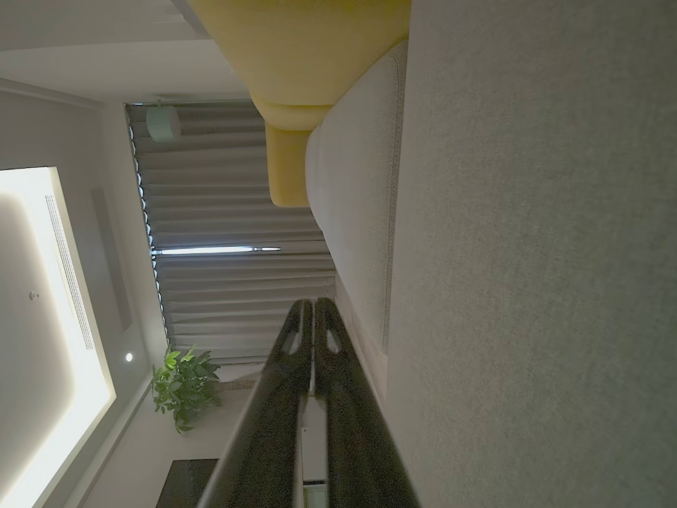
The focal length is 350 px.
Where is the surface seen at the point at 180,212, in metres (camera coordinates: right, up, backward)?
(-1.670, 0.445, -3.588)

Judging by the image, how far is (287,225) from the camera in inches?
147.76

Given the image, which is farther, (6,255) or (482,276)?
(6,255)

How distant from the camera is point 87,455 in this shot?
263.4 cm

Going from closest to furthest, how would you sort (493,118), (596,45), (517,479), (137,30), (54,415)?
(596,45), (517,479), (493,118), (137,30), (54,415)

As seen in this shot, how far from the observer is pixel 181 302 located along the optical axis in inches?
151.12

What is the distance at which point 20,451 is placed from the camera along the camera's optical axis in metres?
2.18

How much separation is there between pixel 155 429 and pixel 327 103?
10.851 ft

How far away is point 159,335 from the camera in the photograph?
3869 millimetres

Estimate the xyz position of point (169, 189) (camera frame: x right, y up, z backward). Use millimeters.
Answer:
(-1747, 670, -3523)

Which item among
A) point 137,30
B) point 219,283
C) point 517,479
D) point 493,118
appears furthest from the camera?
point 219,283

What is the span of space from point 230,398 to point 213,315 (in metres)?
0.97

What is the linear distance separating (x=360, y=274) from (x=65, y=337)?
129.88 inches

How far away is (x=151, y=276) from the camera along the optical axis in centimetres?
367.6

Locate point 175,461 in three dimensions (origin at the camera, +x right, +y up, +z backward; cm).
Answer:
(-136.6, -174.3, -268.2)

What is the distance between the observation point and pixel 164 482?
2.47 metres

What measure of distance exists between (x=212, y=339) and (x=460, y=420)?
4178 millimetres

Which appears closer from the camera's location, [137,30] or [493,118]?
[493,118]

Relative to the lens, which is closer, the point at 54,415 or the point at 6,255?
the point at 6,255

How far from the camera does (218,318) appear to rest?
12.914 feet

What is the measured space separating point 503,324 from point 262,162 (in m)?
3.61

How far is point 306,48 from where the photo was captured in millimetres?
664

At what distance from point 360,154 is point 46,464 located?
340.7 centimetres
